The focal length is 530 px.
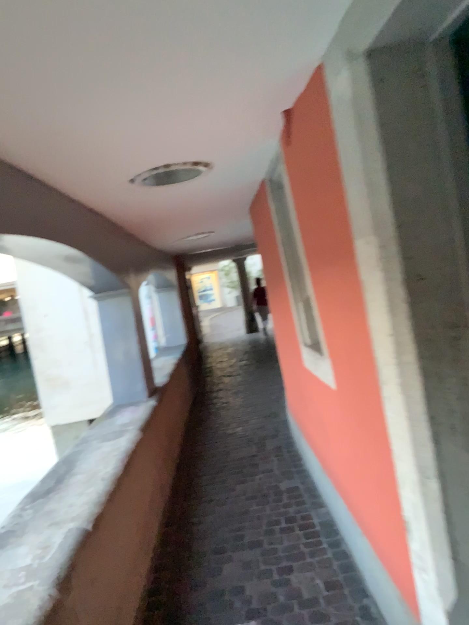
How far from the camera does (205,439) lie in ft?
15.2

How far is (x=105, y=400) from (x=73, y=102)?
2999mm

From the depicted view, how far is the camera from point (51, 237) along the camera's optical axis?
235 centimetres

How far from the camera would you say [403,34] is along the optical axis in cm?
123

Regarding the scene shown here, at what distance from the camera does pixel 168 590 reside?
248 centimetres

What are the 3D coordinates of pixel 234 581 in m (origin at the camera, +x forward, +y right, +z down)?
(2.46, 0.01, 1.29)

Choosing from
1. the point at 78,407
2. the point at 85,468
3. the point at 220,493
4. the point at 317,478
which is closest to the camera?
the point at 85,468

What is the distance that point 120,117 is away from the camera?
163 centimetres

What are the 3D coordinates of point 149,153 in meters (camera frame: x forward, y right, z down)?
(2.09, -0.33, -0.60)

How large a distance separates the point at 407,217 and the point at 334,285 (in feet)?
2.13

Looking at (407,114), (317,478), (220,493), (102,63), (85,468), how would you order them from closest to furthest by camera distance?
(102,63) < (407,114) < (85,468) < (317,478) < (220,493)

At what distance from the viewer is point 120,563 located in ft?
7.36

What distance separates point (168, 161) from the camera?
2271 millimetres

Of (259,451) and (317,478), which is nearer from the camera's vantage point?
(317,478)

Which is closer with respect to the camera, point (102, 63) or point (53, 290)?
point (102, 63)

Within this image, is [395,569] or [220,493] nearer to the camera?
[395,569]

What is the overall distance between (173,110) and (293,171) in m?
0.54

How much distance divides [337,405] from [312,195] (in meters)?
0.96

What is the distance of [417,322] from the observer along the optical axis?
1368 mm

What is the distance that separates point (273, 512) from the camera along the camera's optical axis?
10.0ft

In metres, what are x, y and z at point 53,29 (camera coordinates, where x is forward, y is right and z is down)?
(1.05, -0.36, -0.55)

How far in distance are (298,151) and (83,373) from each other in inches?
107

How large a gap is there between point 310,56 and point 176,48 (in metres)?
0.42
